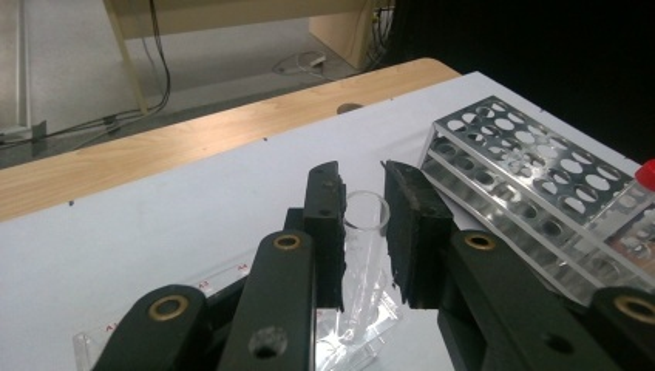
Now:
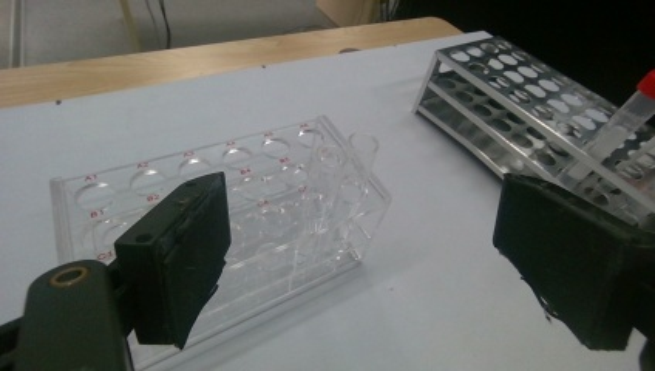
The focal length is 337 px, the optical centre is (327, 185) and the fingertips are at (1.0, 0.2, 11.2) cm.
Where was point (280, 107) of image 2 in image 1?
[285, 185]
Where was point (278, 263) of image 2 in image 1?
out of view
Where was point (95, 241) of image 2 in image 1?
out of view
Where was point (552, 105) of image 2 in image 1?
[551, 176]
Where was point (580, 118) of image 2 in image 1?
[581, 191]
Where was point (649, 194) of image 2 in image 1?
[650, 271]
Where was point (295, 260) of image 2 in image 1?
out of view
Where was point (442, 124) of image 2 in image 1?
[444, 189]
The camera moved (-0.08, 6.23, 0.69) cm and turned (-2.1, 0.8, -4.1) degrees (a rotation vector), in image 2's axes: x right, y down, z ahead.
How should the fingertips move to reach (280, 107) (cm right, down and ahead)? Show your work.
In image 1: (285, 185)
Lens distortion: small
With the camera's turn undone = (285, 185) rotated by (2.1, -0.8, 4.1) degrees = (281, 169)
Shift in y = 169 − 107 = 62 px
Pixels from centre = 169 − 185 = -16 px
Depth = (focal length × move down − pixels from centre × move ahead) ÷ shift = (337 × 6.23 − (-16) × 0.69) ÷ 62 = (2099.51 − (-11.04)) ÷ 62 = 2110.55 ÷ 62 = 34.0 cm
Right of the camera = (x − centre x) × depth ÷ focal length = (280 − 327) × 34.0 ÷ 337 = -4.7 cm
Down from the camera = (y − centre y) × depth ÷ focal length = (107 − 185) × 34.0 ÷ 337 = -7.9 cm
From the fingertips = (right, down, depth) − fingertips = (-4.7, -7.9, 34.0) − (1.0, 0.2, 11.2) = (-5.7, -8.1, 22.8) cm
If I closed now, would that point be between the fingertips? no
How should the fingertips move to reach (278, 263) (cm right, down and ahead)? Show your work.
In image 1: out of view, so can't triangulate
Depth ≈ 19.1 cm
Right of the camera = (x − centre x) × depth ÷ focal length = (278 − 327) × 19.1 ÷ 337 = -2.8 cm
Down from the camera = (y − centre y) × depth ÷ focal length = (263 − 185) × 19.1 ÷ 337 = 4.4 cm
From the fingertips = (right, down, depth) − fingertips = (-2.8, 4.4, 19.1) − (1.0, 0.2, 11.2) = (-3.8, 4.2, 7.9) cm
If I closed now, would that point be between the fingertips? no
